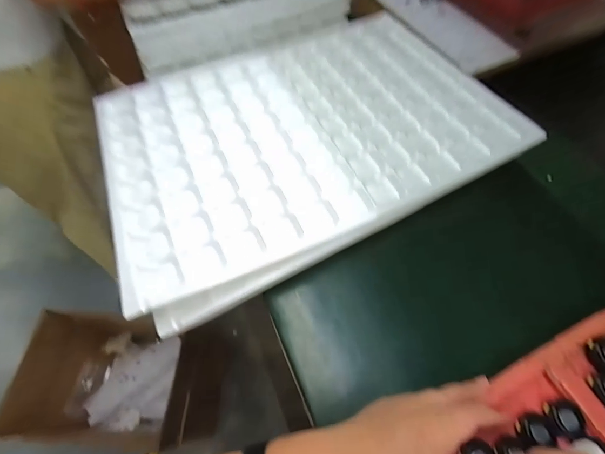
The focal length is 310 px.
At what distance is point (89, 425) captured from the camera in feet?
2.865

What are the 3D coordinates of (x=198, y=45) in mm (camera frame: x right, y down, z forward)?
(-161, -282, 484)

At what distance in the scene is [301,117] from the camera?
442mm

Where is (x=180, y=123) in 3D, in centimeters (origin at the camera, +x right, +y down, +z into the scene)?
(-17.0, -14.5, 43.6)

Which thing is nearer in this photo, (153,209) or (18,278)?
(153,209)

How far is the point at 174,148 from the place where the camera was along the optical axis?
0.412m

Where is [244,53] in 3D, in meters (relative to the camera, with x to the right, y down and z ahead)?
(-0.094, -0.283, 0.508)

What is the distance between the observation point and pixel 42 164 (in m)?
0.590

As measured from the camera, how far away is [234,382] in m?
1.022

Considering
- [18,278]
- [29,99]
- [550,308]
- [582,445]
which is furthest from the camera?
[18,278]

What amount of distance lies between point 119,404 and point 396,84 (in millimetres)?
1066

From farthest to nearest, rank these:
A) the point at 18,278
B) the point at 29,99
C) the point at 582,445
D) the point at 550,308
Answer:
the point at 18,278
the point at 29,99
the point at 550,308
the point at 582,445

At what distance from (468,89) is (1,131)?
2.442ft

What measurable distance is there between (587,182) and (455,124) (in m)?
0.182

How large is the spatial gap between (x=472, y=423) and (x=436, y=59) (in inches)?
18.80

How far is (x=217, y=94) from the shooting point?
0.464m

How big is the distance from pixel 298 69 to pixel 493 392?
0.488 metres

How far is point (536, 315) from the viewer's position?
0.377 meters

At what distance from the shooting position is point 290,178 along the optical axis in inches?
15.22

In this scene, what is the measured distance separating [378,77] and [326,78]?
0.264ft

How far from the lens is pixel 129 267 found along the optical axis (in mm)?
320

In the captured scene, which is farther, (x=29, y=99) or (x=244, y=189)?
(x=29, y=99)

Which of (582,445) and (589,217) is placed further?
(589,217)
